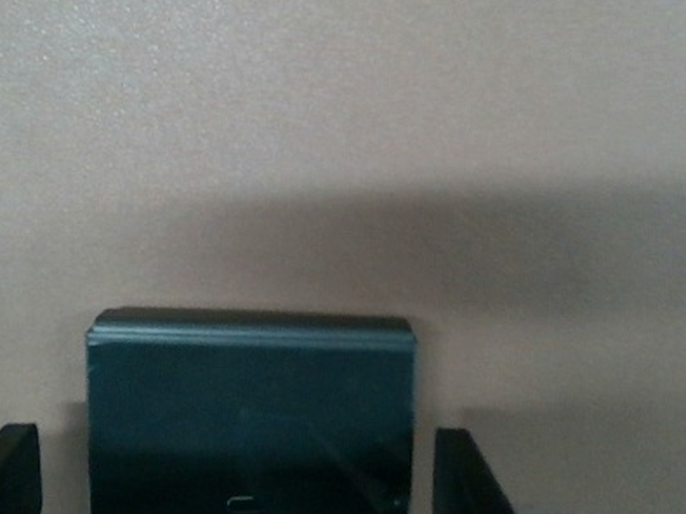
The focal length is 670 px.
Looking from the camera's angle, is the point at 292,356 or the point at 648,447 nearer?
the point at 292,356

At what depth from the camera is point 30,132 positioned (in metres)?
0.152

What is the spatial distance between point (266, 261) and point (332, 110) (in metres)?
0.038

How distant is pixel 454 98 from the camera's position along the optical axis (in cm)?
15.3

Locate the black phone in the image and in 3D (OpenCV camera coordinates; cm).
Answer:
(249, 452), at (-2.1, 4.2, 14.9)

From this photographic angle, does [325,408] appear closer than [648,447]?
Yes

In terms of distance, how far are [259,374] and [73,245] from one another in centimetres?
5.5

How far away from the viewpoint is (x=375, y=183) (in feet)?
0.512

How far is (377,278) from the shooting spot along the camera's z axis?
0.525ft

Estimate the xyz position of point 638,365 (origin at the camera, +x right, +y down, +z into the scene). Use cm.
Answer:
(6.9, 2.5, 16.5)

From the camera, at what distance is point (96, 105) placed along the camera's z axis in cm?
15.1

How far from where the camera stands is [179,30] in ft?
0.488

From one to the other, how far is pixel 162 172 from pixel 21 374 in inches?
2.41

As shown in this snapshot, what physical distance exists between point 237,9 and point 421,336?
87mm

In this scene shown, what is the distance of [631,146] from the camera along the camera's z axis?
0.156 meters

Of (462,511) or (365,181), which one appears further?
(365,181)

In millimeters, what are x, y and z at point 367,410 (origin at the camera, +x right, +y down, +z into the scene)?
(5, 33, 148)

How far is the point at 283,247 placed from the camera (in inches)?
6.22
